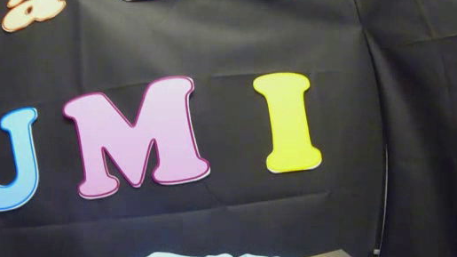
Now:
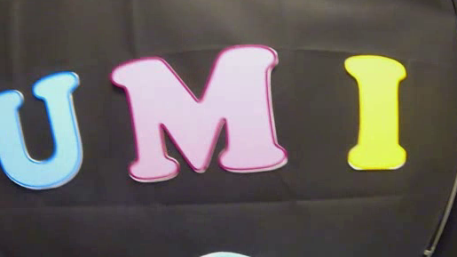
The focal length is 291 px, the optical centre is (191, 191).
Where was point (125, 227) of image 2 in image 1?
[76, 242]
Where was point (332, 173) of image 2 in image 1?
[255, 178]
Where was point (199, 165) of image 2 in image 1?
[135, 181]
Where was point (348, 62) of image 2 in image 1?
[256, 82]
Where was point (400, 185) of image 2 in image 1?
[323, 183]
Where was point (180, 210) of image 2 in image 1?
[124, 223]
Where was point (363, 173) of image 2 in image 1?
[283, 176]
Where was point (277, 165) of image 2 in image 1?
[202, 176]
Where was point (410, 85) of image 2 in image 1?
[316, 93]
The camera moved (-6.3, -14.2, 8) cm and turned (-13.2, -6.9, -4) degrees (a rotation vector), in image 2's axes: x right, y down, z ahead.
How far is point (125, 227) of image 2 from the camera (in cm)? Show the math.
In image 1: (76, 242)
Lens distortion: too large to triangulate
Estimated depth ≈ 72.9 cm
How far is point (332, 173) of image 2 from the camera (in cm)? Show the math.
In image 1: (255, 178)
Lens distortion: too large to triangulate
Estimated depth ≈ 60.2 cm
